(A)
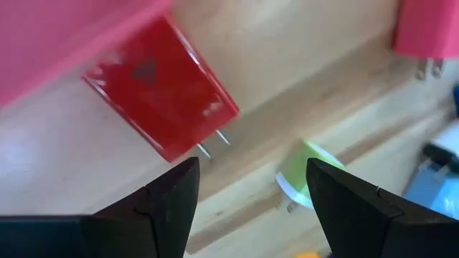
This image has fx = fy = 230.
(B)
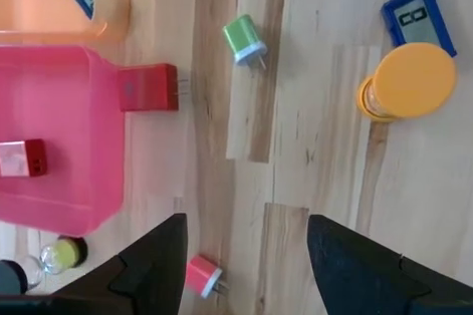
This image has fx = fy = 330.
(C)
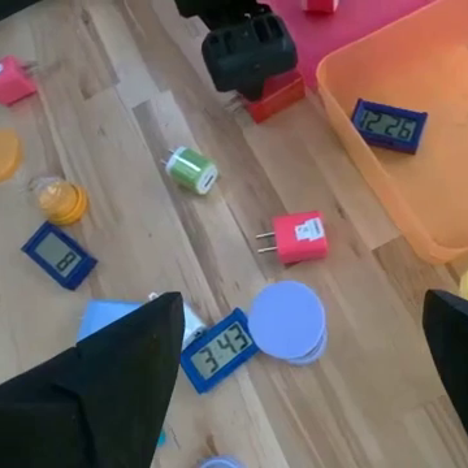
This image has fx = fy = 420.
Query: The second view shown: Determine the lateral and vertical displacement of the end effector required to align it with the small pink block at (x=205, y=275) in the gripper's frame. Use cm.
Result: Translate 2.2 cm left and 15.3 cm down.
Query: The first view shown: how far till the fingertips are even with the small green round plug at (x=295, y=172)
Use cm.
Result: Approx. 3.9 cm.
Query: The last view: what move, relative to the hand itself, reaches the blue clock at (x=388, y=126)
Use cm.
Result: You'd move 9.1 cm right, 1.4 cm up and 28.1 cm forward.
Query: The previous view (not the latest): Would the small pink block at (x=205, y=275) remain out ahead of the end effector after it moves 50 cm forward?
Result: nope
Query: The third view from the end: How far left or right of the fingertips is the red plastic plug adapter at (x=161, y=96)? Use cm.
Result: 4.1 cm left.
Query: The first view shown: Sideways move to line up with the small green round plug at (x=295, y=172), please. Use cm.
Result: Maybe 3.2 cm right.
